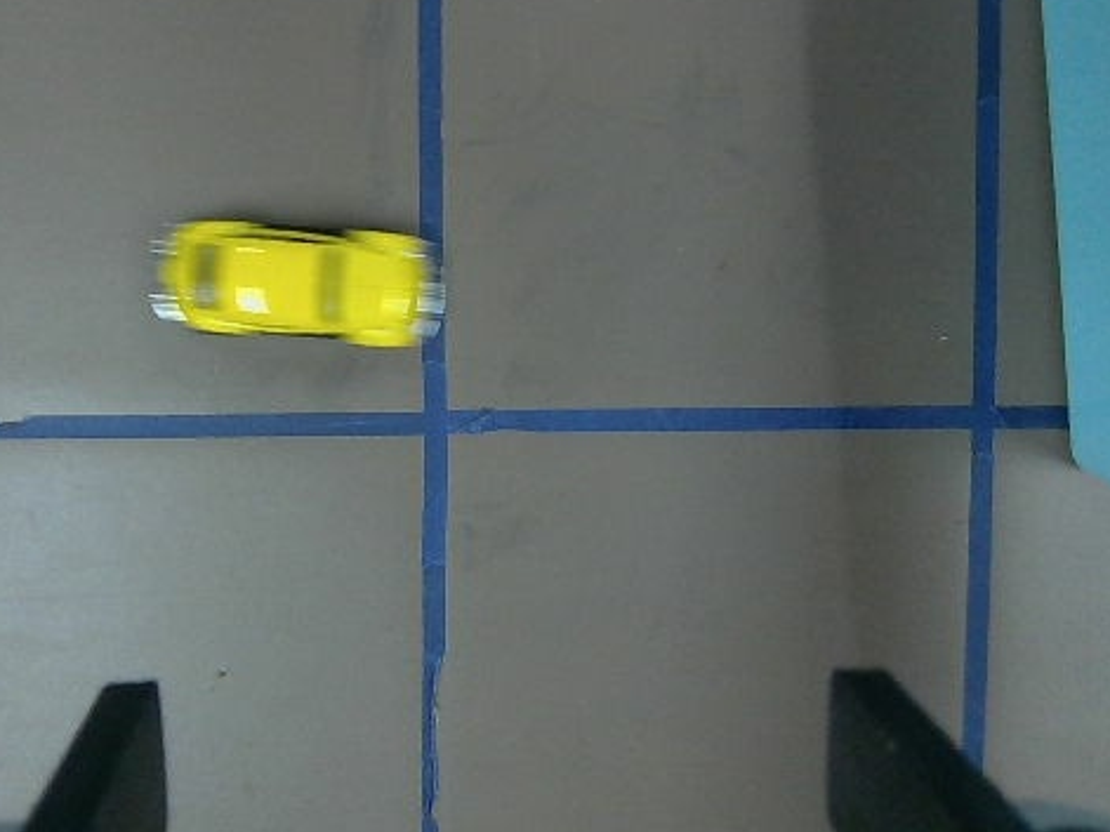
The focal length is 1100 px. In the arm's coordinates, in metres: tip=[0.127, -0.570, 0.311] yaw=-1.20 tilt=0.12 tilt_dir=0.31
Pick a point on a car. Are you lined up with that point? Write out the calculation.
Car: pixel (239, 279)
Where the gripper would land: (433, 442)
Offset right in the picture ≈ -0.079 m
Offset up in the picture ≈ 0.072 m
Picture right, in the arm's axes = (cos(yaw), sin(yaw)) = (cos(-1.20), sin(-1.20)) = (0.362, -0.932)
Picture up, in the arm's axes = (-sin(yaw), cos(yaw)) = (0.932, 0.362)
Move = offset right × picture right + offset up × picture up = -0.079 × (0.362, -0.932) + 0.072 × (0.932, 0.362) = (0.039, 0.100) m
Goal = tip + move = (0.127, -0.570) + (0.039, 0.100) = (0.166, -0.470) m
Length of the move = √(0.039² + 0.100²) = 0.107 m
Lined up (within 0.02 m)? 0.107 ≥ 0.02, so no
